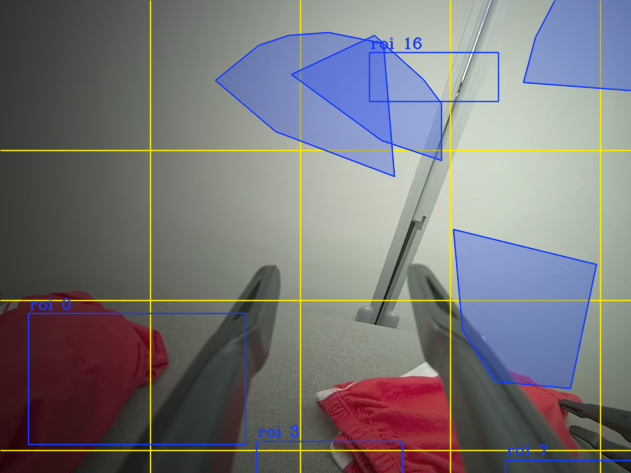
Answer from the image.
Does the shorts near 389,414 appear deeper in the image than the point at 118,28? no
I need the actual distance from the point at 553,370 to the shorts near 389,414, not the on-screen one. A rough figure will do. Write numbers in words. sixteen inches
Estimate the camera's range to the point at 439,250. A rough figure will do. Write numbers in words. thirty inches
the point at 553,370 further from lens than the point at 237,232 no
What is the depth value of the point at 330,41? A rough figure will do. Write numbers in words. twenty-five inches
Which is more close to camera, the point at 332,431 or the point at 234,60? the point at 332,431
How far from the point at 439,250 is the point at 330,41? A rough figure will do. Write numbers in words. twenty inches
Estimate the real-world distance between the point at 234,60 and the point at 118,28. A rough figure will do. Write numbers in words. eight inches
